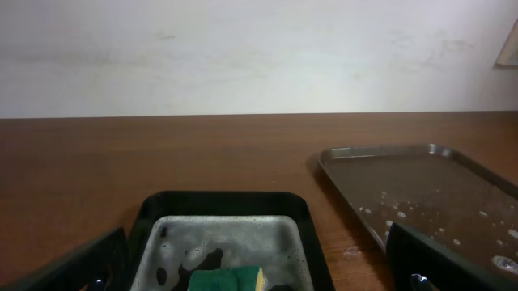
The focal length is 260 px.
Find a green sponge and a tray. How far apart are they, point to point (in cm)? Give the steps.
Green sponge: at (238, 279), depth ≈ 23.3 cm
Tray: at (418, 186), depth ≈ 42.6 cm
Gap across the image ≈ 28.2 cm
Depth gap = 42.6 - 23.3 = 19.3 cm
Distance = sqrt(gap across the image^2 + depth gap^2) = sqrt(28.2^2 + 19.3^2) = 34.2 cm
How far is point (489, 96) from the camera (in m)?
0.783
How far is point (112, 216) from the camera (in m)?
0.327
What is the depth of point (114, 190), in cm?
36.9
